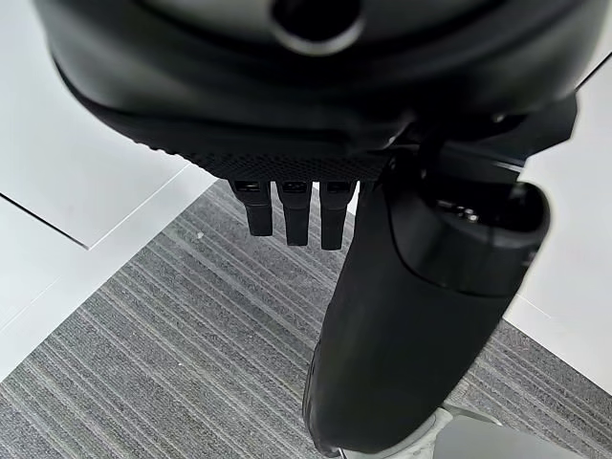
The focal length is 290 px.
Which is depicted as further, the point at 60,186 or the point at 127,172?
the point at 127,172

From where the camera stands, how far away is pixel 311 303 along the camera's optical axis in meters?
0.530

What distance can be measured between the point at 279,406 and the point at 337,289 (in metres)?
0.474

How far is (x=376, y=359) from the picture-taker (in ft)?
0.206

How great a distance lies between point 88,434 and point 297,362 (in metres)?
0.327

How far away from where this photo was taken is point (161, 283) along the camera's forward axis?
52.2cm

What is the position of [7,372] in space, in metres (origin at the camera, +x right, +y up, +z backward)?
(-0.491, -0.209, -0.445)

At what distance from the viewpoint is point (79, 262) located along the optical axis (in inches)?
17.60

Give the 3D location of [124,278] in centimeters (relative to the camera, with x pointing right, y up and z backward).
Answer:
(-34.7, -6.9, -52.0)

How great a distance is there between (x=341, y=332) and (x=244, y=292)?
490mm

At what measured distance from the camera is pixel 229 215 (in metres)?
0.582

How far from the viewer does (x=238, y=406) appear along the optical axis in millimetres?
461

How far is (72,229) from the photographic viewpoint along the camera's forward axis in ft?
1.319

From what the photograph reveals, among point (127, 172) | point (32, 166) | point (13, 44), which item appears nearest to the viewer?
point (13, 44)

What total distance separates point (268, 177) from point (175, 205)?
0.531 m

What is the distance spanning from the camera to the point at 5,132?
27.4 centimetres

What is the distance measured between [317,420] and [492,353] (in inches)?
21.80

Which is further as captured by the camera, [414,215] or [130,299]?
[130,299]

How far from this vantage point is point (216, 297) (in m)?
0.521

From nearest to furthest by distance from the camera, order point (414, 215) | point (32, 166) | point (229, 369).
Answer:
point (414, 215)
point (32, 166)
point (229, 369)

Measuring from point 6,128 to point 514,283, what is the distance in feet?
1.374

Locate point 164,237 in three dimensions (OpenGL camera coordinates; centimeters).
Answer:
(-29.3, 0.4, -55.4)

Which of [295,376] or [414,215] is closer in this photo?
[414,215]
